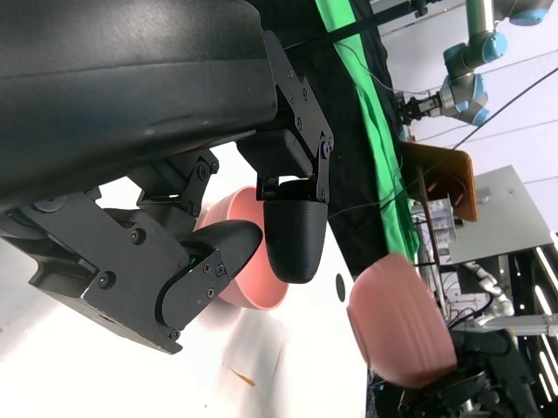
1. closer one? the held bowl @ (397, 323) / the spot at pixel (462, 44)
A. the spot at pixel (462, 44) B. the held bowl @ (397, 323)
B
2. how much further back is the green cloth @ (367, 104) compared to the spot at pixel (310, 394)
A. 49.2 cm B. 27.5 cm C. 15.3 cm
A
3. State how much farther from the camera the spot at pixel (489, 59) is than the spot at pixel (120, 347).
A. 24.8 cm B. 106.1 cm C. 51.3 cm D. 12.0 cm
B
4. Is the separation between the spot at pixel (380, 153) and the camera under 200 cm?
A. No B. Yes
B
